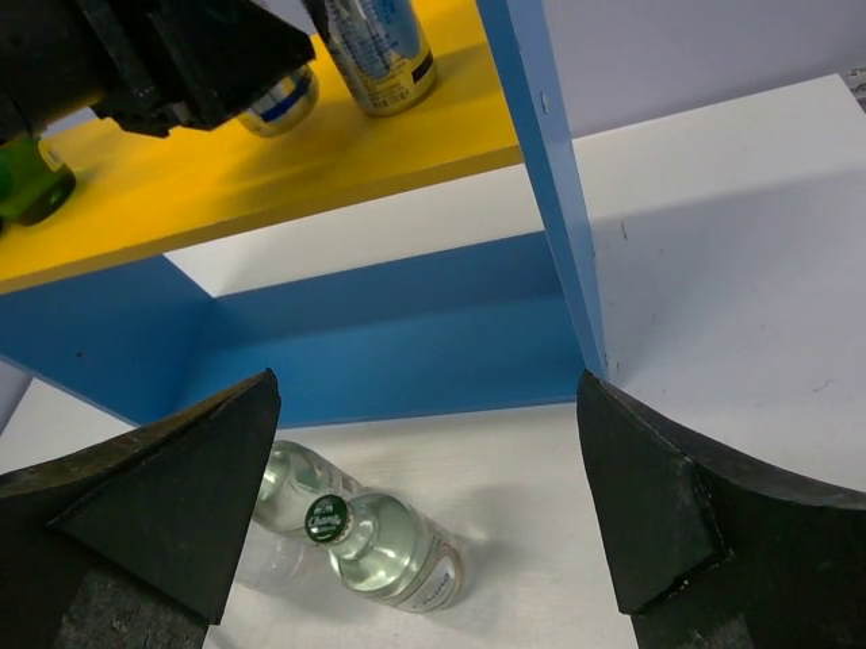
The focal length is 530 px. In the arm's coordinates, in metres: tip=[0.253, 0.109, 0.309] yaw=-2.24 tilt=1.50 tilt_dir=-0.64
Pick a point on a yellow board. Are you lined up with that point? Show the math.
Yellow board: at (271, 169)
Spot straight below the gripper: (595, 578)
Offset right in the image ≈ -0.121 m
Offset up in the image ≈ 0.186 m
Image right, in the arm's axes = (cos(yaw), sin(yaw)) = (cos(-2.24), sin(-2.24)) = (-0.620, -0.784)
Image up, in the arm's axes = (-sin(yaw), cos(yaw)) = (0.784, -0.620)
Move = offset right × image right + offset up × image up = -0.121 × (-0.620, -0.784) + 0.186 × (0.784, -0.620) = (0.221, -0.020) m
New position = tip + move = (0.253, 0.109) + (0.221, -0.020) = (0.474, 0.089) m
Distance to move = √(0.221² + (-0.020)²) = 0.222 m
Lined up (within 0.02 m)? 0.222 ≥ 0.02, so no
